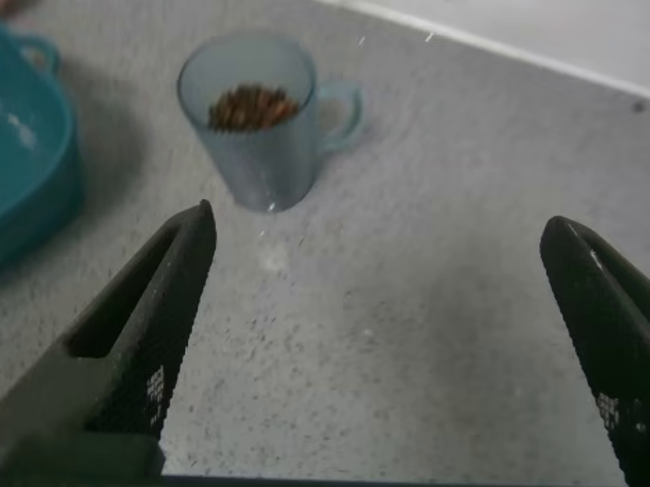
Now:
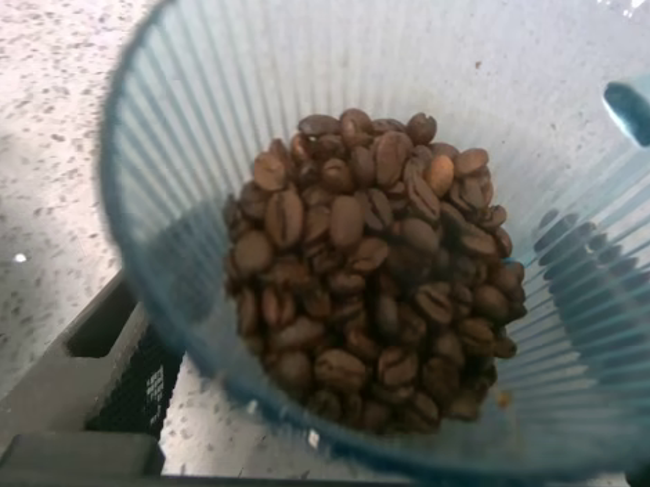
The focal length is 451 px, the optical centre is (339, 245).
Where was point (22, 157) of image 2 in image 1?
[138, 95]
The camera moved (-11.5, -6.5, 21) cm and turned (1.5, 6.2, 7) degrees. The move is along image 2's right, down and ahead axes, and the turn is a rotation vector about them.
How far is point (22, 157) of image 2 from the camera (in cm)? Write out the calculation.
Same point in image 1: (138, 95)
Lens distortion: small
Without the rotation = (138, 95) rotated by (-1.5, -6.2, -7) degrees = (61, 129)
Shift in x = 61 - 22 = 39 px
Pixels from centre = 61 - 339 = -278 px
Depth = (focal length × move right - pixels from centre × move ahead) / shift = (451 × (-11.5) - (-278) × 21) / 39 = (-5186.5 - (-5838)) / 39 = 651.5 / 39 = 16.7 cm
